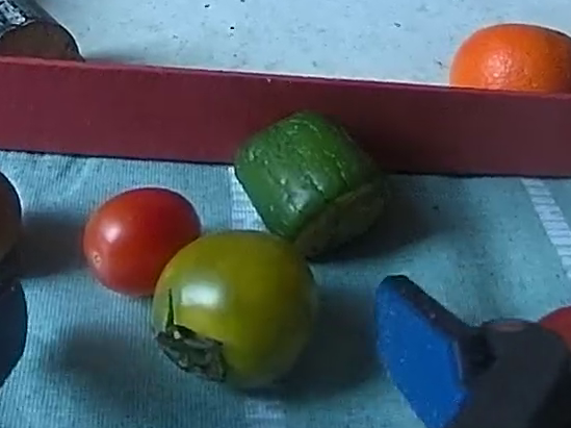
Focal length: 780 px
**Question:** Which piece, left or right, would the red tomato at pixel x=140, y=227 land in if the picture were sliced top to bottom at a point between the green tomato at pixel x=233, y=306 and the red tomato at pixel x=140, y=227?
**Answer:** left

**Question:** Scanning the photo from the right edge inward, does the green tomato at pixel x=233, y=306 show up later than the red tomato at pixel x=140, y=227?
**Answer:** no

